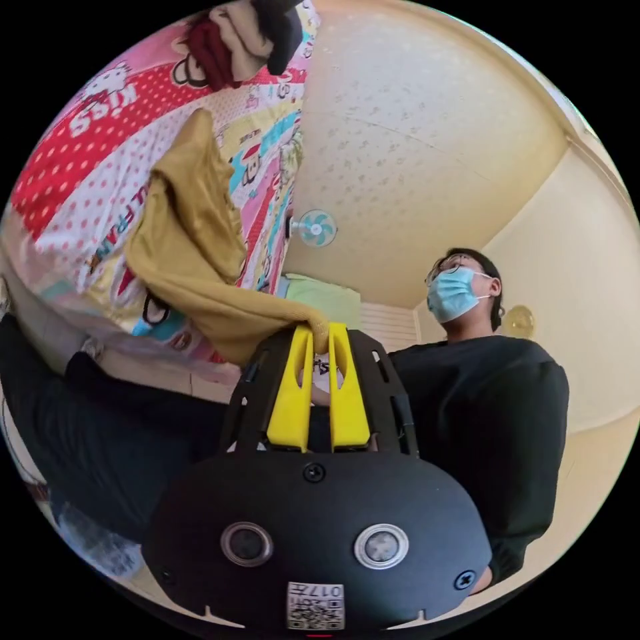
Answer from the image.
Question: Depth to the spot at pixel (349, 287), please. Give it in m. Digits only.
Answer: 2.970

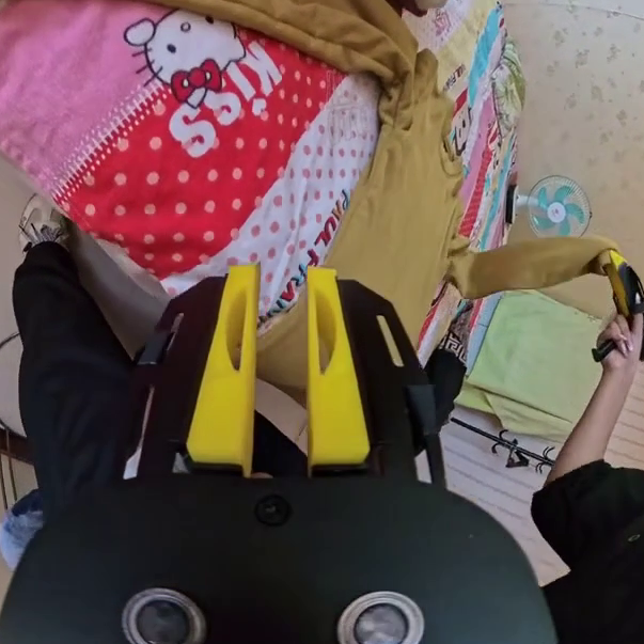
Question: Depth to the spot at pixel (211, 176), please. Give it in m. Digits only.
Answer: 0.210

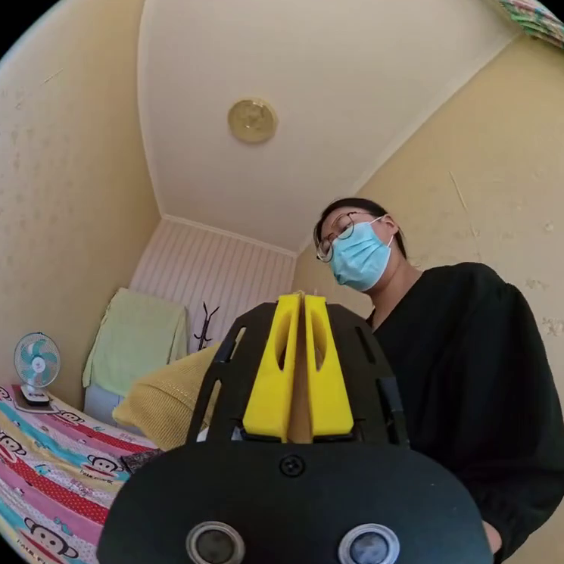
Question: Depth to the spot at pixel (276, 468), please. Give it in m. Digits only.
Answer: 0.043

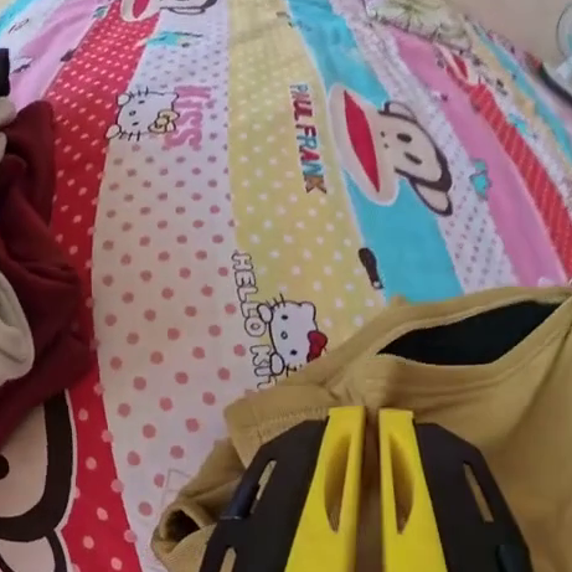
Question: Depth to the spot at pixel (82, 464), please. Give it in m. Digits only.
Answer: 0.189

